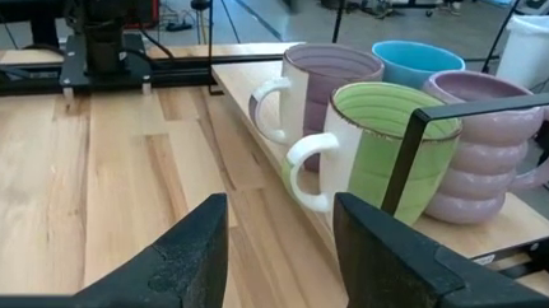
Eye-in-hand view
In this image, the green mug at <358, 143> sits on the gripper's right.
Measured sideways from the fingers, the position of the lilac mug at <480, 178> is 16 cm to the right.
Taken left-right from the claw, the blue mug at <420, 54> is located 16 cm to the right.
